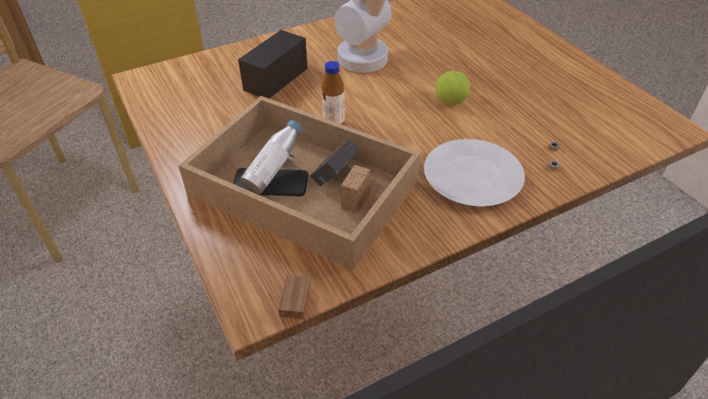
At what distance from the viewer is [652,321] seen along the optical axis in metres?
1.02

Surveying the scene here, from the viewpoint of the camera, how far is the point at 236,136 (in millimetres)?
1214

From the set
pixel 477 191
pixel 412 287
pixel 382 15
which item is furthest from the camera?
pixel 412 287

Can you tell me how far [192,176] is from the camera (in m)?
1.10

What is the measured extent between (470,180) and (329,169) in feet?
0.94

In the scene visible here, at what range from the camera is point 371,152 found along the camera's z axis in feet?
3.86

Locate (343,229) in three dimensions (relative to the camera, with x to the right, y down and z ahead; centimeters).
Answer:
(-2.0, 5.5, 108.1)

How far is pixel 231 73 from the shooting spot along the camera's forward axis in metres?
1.46

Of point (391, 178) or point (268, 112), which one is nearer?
point (391, 178)

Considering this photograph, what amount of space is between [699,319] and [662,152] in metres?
0.35

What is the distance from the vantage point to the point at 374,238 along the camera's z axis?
1.06 metres

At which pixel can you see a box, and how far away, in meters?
[355, 188], 1.067 meters

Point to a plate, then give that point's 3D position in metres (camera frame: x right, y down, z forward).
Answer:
(474, 172), at (0.245, -0.054, 1.188)

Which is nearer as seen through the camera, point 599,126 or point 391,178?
point 391,178

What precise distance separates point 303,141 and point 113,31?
1.19m

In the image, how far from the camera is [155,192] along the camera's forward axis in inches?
87.64

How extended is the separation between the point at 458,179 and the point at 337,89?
313 millimetres

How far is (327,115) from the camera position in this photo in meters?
1.27

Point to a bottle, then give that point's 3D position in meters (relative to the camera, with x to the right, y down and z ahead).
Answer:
(333, 93), at (-0.044, -0.221, 1.224)

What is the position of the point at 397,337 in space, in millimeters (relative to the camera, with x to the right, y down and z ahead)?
(133, 419, 1776)
